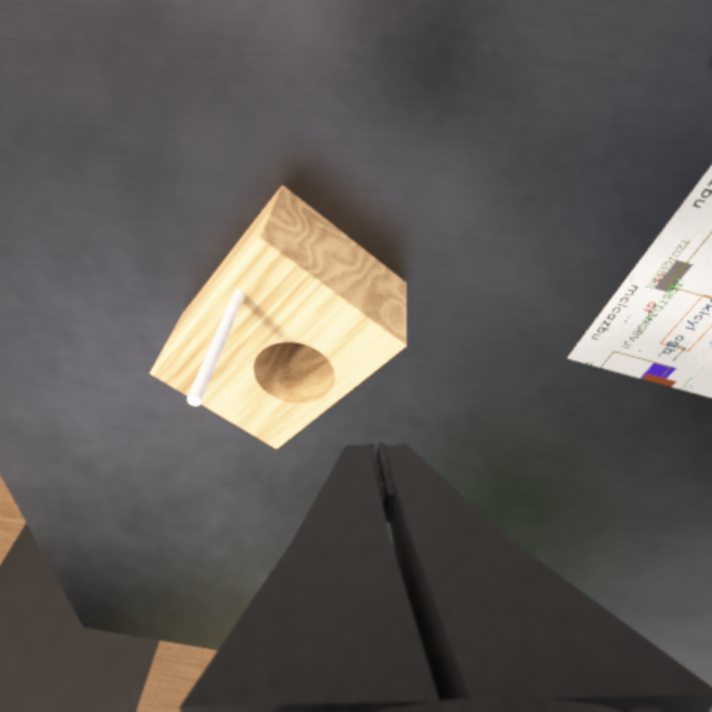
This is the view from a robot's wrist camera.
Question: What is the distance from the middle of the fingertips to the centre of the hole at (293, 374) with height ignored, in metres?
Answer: 0.067

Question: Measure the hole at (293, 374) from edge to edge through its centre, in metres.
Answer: 0.035

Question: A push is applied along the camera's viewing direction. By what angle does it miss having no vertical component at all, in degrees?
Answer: 50

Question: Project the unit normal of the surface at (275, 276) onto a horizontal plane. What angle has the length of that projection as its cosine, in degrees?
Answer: 90

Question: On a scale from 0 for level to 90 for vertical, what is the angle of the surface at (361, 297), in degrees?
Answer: 90

